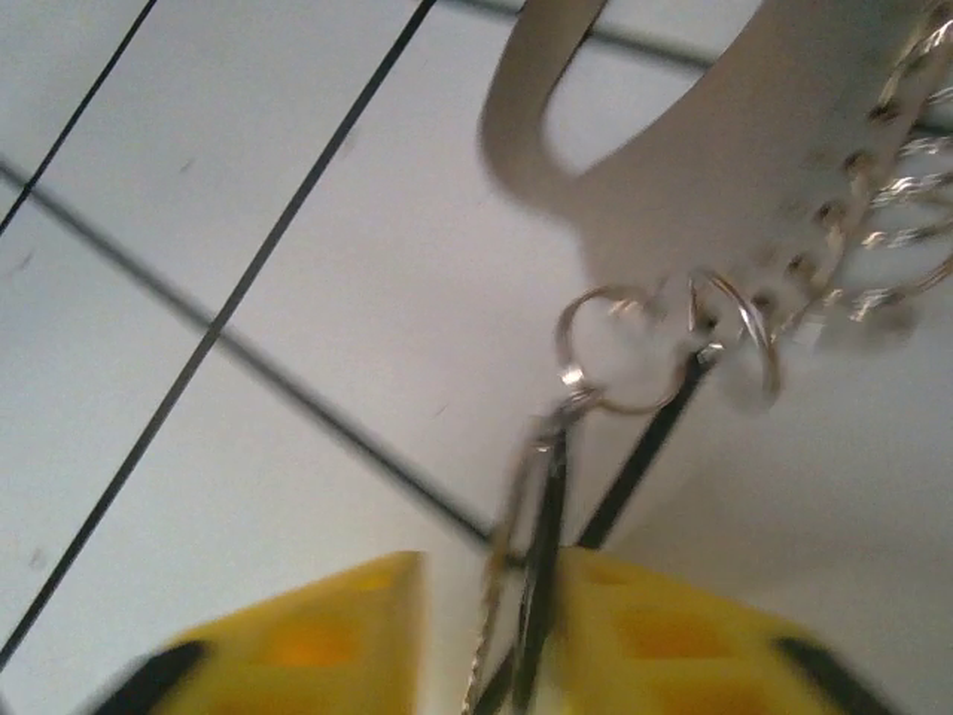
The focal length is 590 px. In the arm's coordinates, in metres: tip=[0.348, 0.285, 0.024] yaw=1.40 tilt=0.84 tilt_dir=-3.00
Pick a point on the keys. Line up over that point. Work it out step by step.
Keys: at (533, 550)
Where the gripper would land: (511, 578)
Error right in the picture ≈ 0.004 m
Error up in the picture ≈ 0.005 m
Picture right, in the arm's axes = (cos(yaw), sin(yaw)) = (cos(1.40), sin(1.40)) = (0.170, 0.985)
Picture up, in the arm's axes = (-sin(yaw), cos(yaw)) = (-0.985, 0.170)
Move = error right · picture right + error up · picture up = 0.004 · (0.170, 0.985) + 0.005 · (-0.985, 0.170) = (-0.004, 0.005) m
New position = tip + move = (0.348, 0.285) + (-0.004, 0.005) = (0.344, 0.290) m
Distance to move = √((-0.004)² + 0.005²) = 0.006 m
Lined up to begin with (within 0.02 m)? 0.006 < 0.02, so yes
